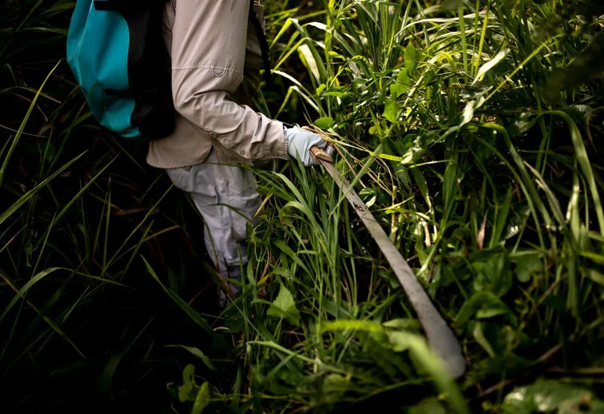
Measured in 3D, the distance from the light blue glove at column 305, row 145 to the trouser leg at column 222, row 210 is 0.36 metres.
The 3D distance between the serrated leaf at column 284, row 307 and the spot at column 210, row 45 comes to 0.67 metres.
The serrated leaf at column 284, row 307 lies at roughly 1.38 metres from the camera.
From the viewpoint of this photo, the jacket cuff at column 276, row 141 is 1.67 metres away.
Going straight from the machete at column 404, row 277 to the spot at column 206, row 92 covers 0.69 metres.
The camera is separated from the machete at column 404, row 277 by 1.31 metres.
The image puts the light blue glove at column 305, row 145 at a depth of 1.65 metres.
